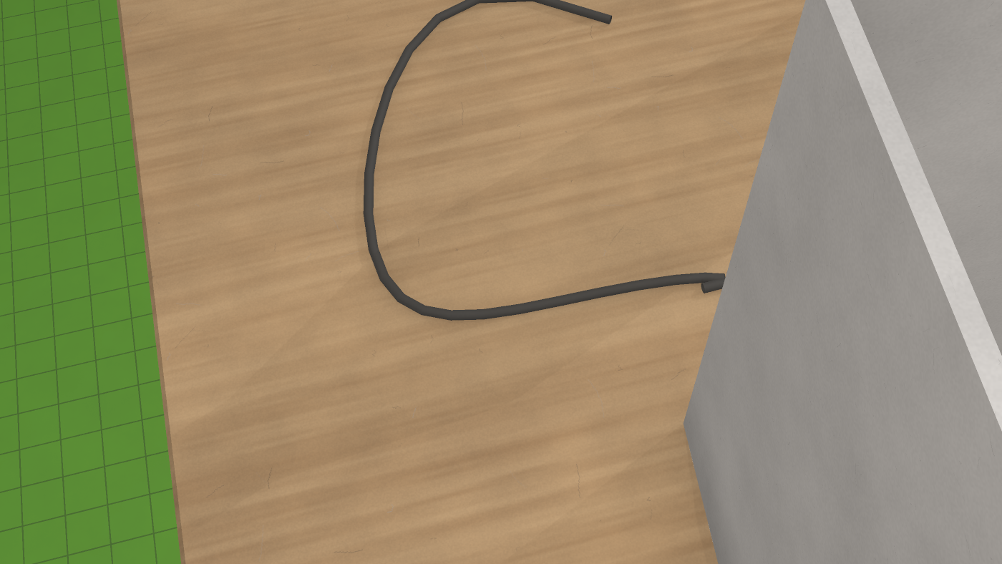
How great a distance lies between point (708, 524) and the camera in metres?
0.386

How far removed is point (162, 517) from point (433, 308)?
771 millimetres

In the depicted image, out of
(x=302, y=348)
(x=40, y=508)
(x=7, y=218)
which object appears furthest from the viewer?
(x=7, y=218)

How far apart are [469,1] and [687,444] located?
9.25 inches

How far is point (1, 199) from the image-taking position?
4.285 ft

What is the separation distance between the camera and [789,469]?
28.1 cm

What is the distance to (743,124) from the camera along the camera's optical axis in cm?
47.8

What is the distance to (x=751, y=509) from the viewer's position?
0.325 metres

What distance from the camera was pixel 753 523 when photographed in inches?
12.78

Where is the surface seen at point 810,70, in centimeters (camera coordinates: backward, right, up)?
(-22.8, 6.4, 4.3)

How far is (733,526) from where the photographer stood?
1.146ft

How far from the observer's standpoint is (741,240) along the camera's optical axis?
29.7 cm

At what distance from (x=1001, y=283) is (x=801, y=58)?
0.475 ft

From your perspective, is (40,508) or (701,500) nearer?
(701,500)

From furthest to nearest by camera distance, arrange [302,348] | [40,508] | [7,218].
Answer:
1. [7,218]
2. [40,508]
3. [302,348]

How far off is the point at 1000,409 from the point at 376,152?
337mm

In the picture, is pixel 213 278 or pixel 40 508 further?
pixel 40 508

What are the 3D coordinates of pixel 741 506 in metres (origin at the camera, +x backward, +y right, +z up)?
(-0.336, 0.073, -0.068)

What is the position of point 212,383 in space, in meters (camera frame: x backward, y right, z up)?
(-0.420, -0.110, -0.039)

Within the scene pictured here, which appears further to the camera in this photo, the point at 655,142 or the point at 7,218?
the point at 7,218

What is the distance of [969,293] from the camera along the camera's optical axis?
0.180 m

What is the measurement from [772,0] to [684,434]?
22.5 cm
